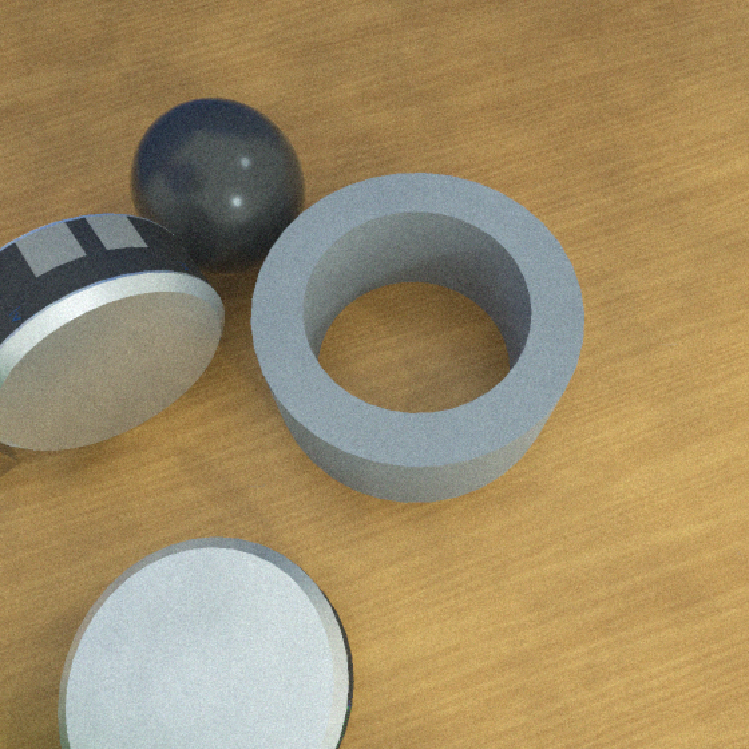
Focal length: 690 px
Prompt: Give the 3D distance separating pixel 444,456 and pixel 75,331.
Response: 114 millimetres

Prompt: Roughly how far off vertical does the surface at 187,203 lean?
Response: 41°

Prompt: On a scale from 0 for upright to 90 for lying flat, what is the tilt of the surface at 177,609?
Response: 90°

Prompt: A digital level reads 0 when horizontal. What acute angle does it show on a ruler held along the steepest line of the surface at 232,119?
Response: 23°

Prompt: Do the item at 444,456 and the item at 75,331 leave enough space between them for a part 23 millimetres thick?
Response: no

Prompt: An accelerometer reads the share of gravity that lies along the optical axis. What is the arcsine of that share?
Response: 67°

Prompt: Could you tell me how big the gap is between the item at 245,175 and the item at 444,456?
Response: 8 millimetres

